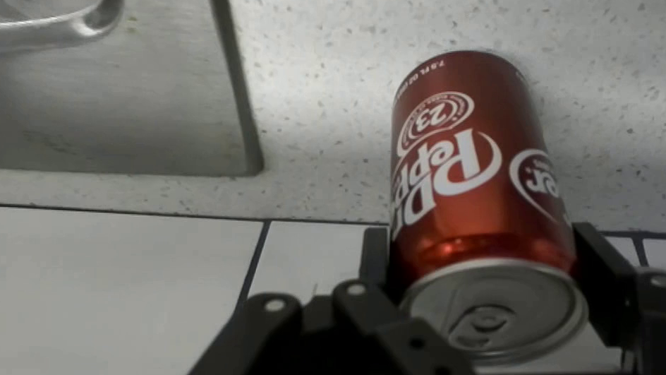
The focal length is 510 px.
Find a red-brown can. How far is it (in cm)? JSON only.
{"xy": [483, 253], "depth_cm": 13.3}
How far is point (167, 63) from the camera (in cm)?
22.3
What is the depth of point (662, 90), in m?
0.212
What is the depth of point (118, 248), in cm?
28.8
